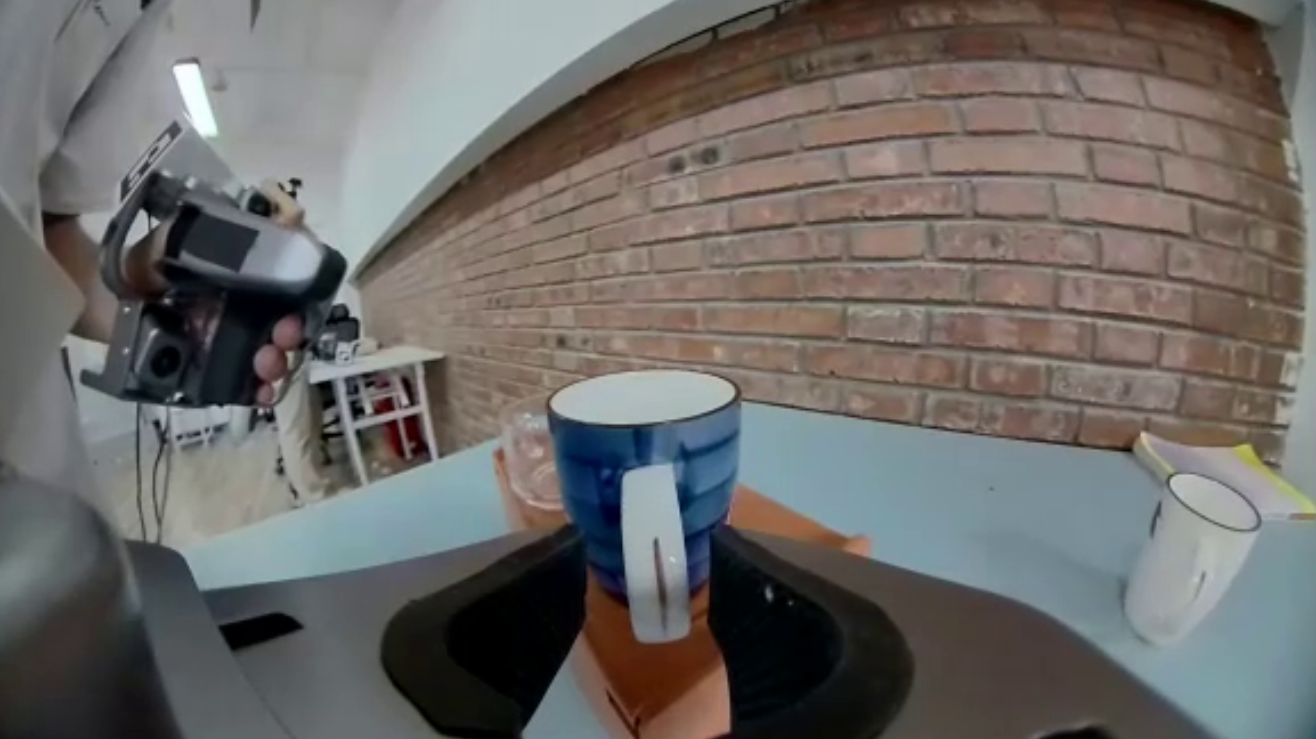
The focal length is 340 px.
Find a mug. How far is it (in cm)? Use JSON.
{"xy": [646, 443], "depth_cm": 10.6}
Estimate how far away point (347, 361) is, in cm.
132.2
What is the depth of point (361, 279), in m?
2.868
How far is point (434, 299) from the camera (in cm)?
149.7
